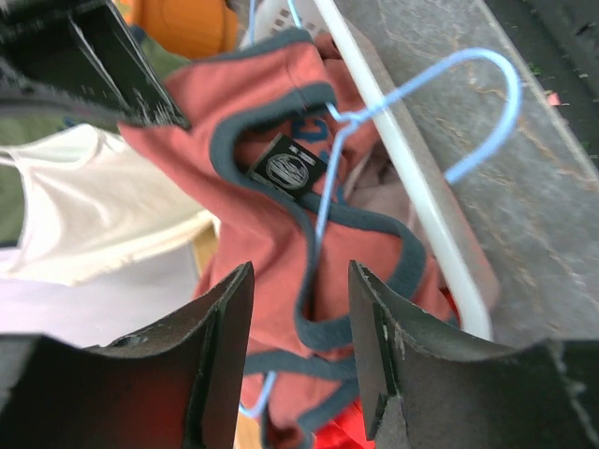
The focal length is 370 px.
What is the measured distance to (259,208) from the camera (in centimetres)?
23.8

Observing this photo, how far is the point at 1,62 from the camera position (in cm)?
17.8

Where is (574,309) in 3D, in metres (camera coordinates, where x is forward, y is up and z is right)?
(0.234, -0.054, 0.174)

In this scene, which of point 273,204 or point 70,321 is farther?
point 70,321

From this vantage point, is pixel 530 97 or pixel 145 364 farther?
pixel 530 97

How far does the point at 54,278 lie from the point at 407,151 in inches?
20.43

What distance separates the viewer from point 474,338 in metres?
0.07

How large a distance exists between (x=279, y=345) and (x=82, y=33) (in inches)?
8.30

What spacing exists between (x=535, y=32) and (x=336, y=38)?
13.9 cm

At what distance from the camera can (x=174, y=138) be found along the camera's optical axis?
0.23m

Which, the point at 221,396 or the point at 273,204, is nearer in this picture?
the point at 221,396

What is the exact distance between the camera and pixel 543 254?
24.8 centimetres

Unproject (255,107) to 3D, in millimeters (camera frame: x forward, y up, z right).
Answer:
(231, 75, -32)

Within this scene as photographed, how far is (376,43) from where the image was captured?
36.5 cm

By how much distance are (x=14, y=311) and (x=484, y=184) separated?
75.2 centimetres

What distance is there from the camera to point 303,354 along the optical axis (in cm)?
21.6

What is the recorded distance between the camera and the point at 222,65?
0.795ft
